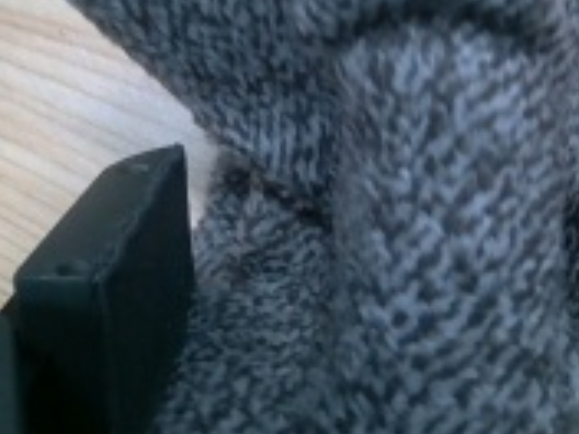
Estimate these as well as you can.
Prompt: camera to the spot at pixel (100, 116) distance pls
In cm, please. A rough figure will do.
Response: Close to 14 centimetres.

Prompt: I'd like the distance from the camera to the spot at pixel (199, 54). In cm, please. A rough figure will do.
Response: That's 10 centimetres.

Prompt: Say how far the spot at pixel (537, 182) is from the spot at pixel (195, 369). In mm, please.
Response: ~46 millimetres

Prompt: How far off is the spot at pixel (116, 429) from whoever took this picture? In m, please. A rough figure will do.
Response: Roughly 0.07 metres.

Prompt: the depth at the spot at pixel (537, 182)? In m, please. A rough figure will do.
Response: Estimated at 0.07 metres.

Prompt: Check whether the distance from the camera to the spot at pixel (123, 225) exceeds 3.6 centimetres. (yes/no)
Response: Yes.

